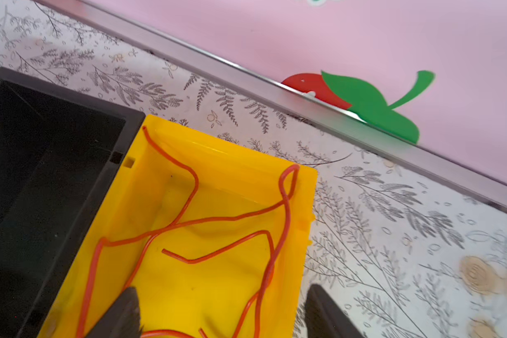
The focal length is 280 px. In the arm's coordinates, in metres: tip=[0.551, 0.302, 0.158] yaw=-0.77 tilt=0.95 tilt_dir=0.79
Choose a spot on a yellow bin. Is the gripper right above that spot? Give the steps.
Yellow bin: at (190, 296)
Spot straight below the gripper: (218, 302)
Offset right in the picture ≈ -0.022 m
Offset up in the picture ≈ 0.004 m
Picture right, in the arm's axes = (cos(yaw), sin(yaw)) = (cos(-0.77), sin(-0.77)) = (0.718, -0.696)
Picture up, in the arm's axes = (-sin(yaw), cos(yaw)) = (0.696, 0.718)
Move = offset right * picture right + offset up * picture up = -0.022 * (0.718, -0.696) + 0.004 * (0.696, 0.718) = (-0.013, 0.018) m
Goal = tip + move = (0.551, 0.302) + (-0.013, 0.018) = (0.538, 0.320) m
Distance to move = sqrt((-0.013)^2 + 0.018^2) = 0.022 m
Lined up (within 0.02 m)? 0.022 >= 0.02, so no
